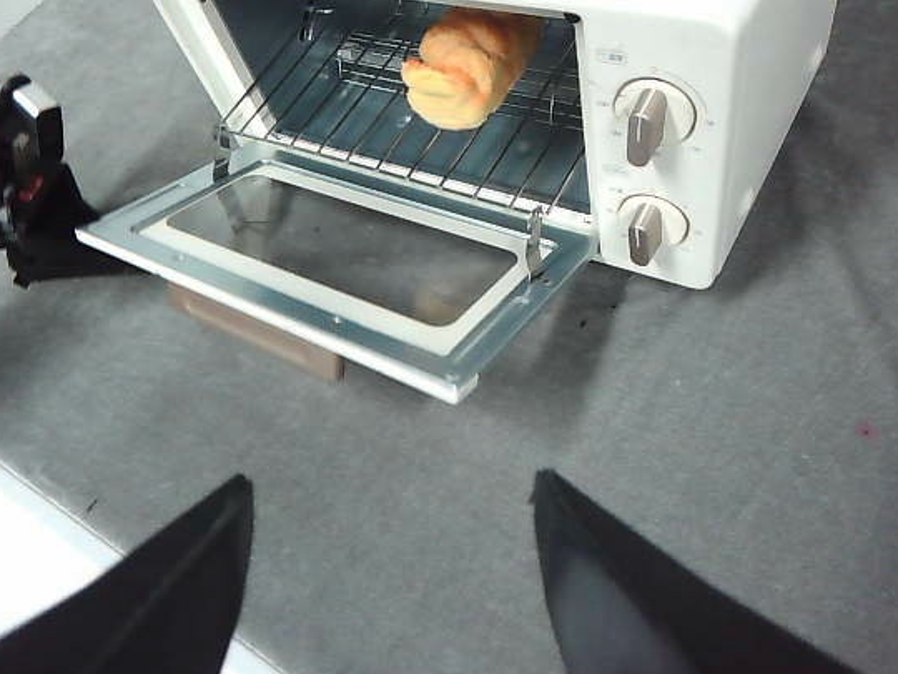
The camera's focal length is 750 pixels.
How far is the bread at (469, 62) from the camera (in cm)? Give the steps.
Actual size ≈ 5.8 cm
Edge pixels: (425, 31), (510, 91)
Size in pixels = √((510 - 425)² + (91 - 31)²) = 104 px
Distance = focal length · actual size / size in pixels = 750 · 5.8 / 104 = 41.8 cm
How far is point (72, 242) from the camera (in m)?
0.519
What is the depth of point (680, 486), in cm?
39.4
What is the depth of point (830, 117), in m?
0.497
